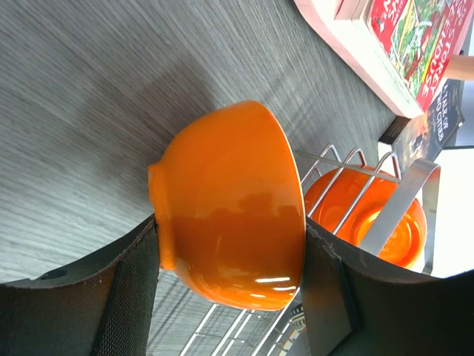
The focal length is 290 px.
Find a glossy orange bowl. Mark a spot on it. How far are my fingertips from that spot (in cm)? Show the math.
Where the fingertips would meet: pixel (231, 215), depth ≈ 14.9 cm
Glossy orange bowl: pixel (226, 196), depth ≈ 11.8 cm
Forward = object depth - fingertip depth = 11.8 - 14.9 = -3.1 cm
Right of the fingertips ≈ -0.1 cm
Down from the fingertips ≈ -1.2 cm
Distance = sqrt(forward^2 + right^2 + down^2) = sqrt((-3.1)^2 + (-0.1)^2 + (-1.2)^2) = 3.3 cm
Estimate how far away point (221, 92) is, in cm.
19.7
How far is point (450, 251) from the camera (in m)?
0.64
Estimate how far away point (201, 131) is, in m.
0.13
